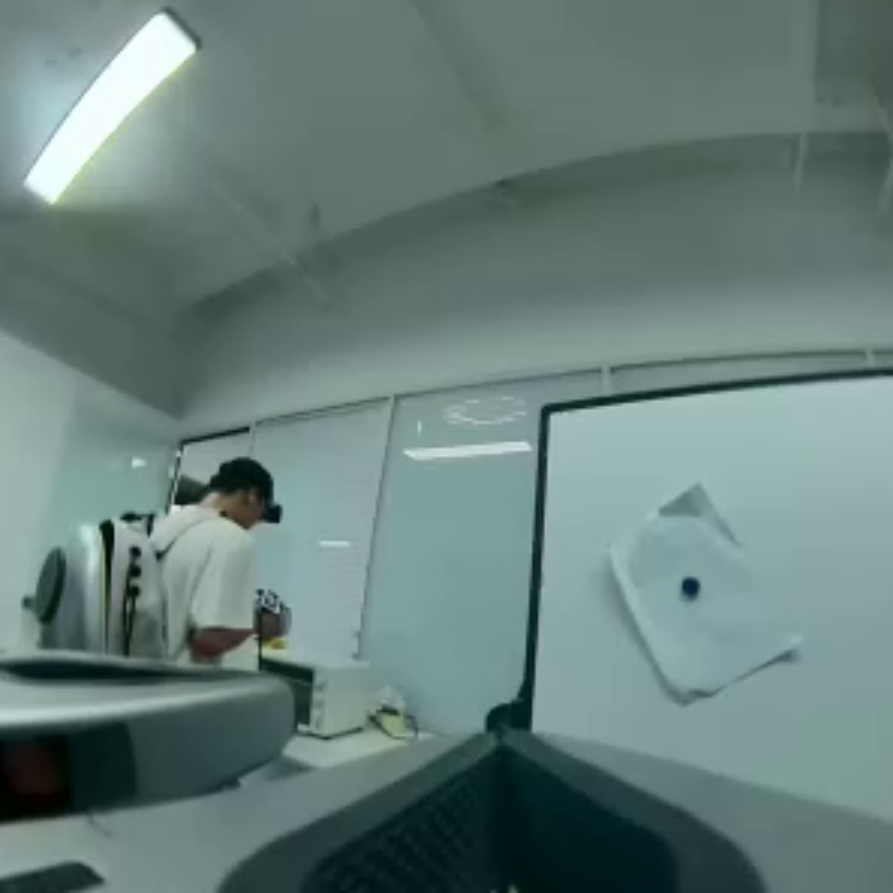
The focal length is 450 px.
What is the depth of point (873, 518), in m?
0.588
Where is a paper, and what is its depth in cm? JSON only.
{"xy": [699, 605], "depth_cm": 67.4}
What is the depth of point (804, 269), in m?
1.667
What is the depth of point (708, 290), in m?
1.819
